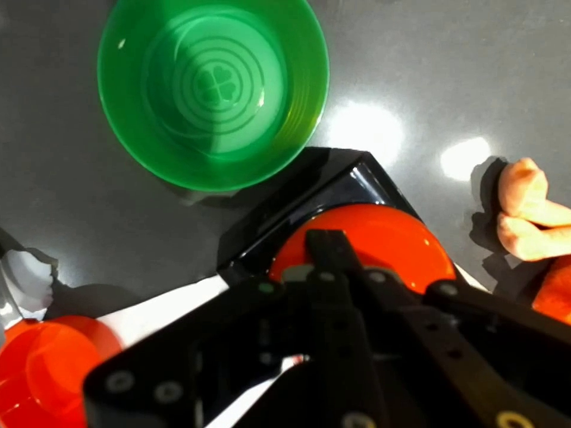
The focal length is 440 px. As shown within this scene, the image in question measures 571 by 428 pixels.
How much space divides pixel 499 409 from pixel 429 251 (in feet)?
0.41

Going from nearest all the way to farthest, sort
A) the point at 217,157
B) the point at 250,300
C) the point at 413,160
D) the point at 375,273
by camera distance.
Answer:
1. the point at 250,300
2. the point at 375,273
3. the point at 217,157
4. the point at 413,160

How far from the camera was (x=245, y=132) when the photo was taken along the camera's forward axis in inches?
10.81

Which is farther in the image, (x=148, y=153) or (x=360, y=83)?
(x=360, y=83)

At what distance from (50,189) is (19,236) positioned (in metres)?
0.04

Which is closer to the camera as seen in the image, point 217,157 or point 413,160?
point 217,157

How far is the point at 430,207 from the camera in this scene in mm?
299

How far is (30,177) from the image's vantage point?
10.58 inches

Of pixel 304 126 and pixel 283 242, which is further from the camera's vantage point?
pixel 304 126

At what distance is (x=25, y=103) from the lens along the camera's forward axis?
0.26 m

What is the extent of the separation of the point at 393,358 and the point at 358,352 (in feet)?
0.05

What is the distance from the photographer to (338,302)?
0.11 meters

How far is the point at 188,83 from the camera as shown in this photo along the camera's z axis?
26.5cm

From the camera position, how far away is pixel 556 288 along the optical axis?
0.28 metres

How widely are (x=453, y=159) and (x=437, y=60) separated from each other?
64 mm

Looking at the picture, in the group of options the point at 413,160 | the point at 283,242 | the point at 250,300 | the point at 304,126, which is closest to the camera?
the point at 250,300

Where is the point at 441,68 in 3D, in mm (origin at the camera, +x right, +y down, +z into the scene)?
(97, -92, 284)

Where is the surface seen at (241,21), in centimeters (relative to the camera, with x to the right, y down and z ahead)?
(-2.6, -11.6, 26.1)

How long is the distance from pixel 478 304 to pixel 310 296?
44 mm

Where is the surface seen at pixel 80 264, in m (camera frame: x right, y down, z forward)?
(-0.137, 0.034, 0.282)

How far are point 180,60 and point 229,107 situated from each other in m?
0.04

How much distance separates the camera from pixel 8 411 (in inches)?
9.83

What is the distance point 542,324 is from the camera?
0.365 ft
